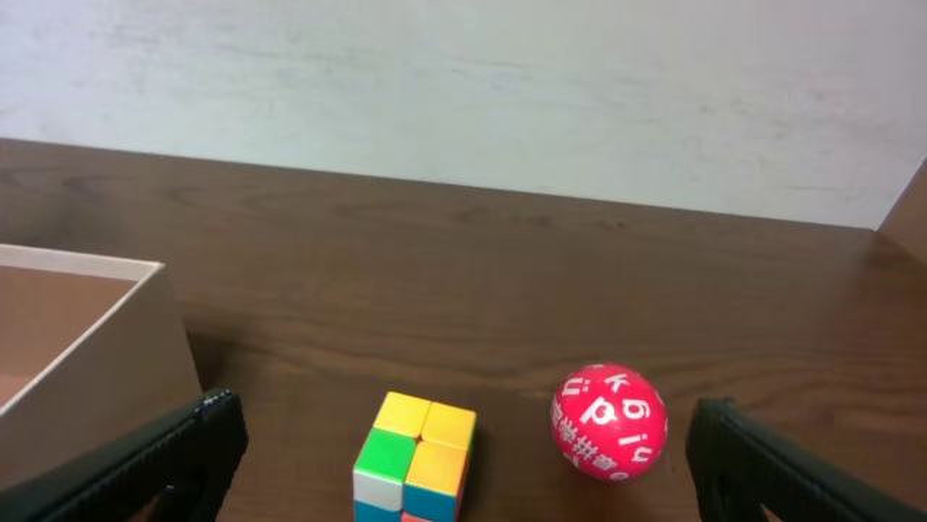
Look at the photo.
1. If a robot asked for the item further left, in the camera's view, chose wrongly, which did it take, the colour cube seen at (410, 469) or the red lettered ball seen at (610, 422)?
the red lettered ball
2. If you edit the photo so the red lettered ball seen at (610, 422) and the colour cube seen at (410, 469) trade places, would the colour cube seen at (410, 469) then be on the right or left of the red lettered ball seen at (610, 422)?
right
